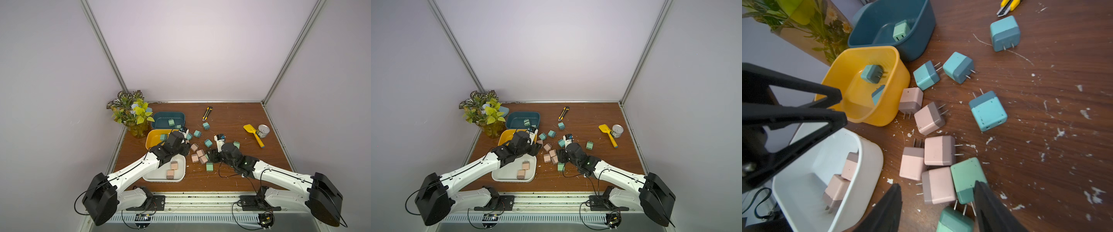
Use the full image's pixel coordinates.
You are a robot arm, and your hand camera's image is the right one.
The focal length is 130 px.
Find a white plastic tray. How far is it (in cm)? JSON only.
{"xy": [871, 159], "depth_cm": 23.0}
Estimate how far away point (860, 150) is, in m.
0.21
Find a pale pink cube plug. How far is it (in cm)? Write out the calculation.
Pixel: (940, 187)
Endpoints: (922, 188), (953, 183)
Apparent span = √((953 − 922)² + (188 − 183)²) = 31 px
Actual span ≈ 4.6 cm
Distance from the camera = focal length × actual span ÷ apparent span = 130 × 4.6 ÷ 31 = 19.3 cm
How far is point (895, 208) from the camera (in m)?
0.08
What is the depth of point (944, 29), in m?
0.36
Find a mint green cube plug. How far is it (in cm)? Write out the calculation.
Pixel: (966, 176)
Endpoints: (954, 186), (984, 174)
Apparent span = √((984 − 954)² + (186 − 174)²) = 32 px
Actual span ≈ 4.3 cm
Distance from the camera = focal length × actual span ÷ apparent span = 130 × 4.3 ÷ 32 = 17.5 cm
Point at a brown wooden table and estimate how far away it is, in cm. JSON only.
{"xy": [1043, 80], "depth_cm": 21.1}
